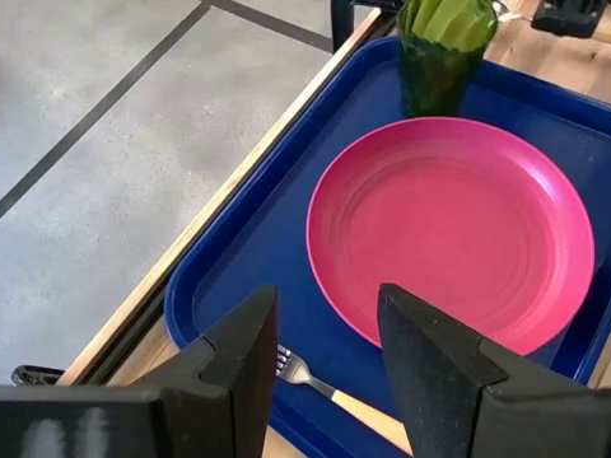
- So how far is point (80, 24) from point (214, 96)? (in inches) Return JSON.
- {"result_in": 37.5}
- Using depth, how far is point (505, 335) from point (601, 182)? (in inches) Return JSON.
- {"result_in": 8.0}
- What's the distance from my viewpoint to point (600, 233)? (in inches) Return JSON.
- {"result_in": 15.8}
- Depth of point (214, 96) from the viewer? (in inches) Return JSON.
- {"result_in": 66.3}
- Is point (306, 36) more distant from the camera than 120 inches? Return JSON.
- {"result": false}
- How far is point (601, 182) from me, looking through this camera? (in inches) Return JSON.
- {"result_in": 16.7}
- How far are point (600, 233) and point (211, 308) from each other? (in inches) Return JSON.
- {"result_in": 15.2}
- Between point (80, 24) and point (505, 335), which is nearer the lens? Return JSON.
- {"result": "point (505, 335)"}
